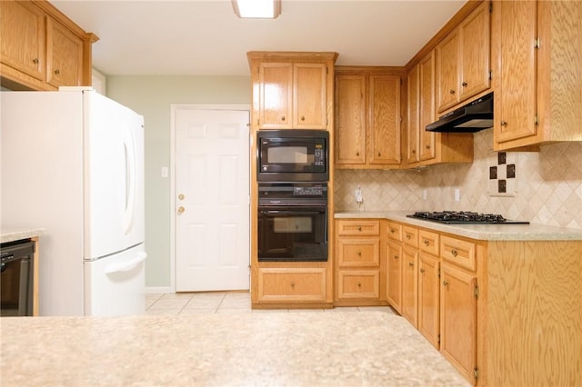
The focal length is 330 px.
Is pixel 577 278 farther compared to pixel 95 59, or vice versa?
pixel 95 59

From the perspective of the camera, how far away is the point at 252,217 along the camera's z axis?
311 centimetres

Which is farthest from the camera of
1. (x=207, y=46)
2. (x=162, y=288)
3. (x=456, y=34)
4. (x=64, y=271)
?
(x=162, y=288)

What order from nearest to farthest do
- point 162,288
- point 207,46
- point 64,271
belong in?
point 64,271 < point 207,46 < point 162,288

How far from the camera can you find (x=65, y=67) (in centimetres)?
246

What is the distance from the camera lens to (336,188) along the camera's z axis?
144 inches

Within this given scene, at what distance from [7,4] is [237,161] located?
2177 millimetres

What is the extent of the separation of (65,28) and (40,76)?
1.73 feet

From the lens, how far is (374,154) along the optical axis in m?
3.43

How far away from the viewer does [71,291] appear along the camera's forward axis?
75.2 inches

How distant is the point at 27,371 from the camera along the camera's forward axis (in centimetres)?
40

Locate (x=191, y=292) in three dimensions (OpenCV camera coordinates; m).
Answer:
(-1.12, 1.12, 3.68)

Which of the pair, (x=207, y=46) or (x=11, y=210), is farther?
(x=207, y=46)

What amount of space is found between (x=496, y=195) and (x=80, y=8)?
334cm

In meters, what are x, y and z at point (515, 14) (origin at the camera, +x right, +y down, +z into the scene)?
(1.25, -1.00, 1.82)

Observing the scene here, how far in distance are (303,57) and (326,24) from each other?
542mm

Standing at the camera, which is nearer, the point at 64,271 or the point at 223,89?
the point at 64,271

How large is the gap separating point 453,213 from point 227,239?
7.56ft

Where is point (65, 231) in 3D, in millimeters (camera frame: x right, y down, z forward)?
(-1326, 221, 1911)

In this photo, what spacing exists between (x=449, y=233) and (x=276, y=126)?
5.94ft

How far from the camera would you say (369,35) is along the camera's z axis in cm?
274

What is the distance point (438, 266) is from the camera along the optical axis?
212cm

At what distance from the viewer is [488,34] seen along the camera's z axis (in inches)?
81.7
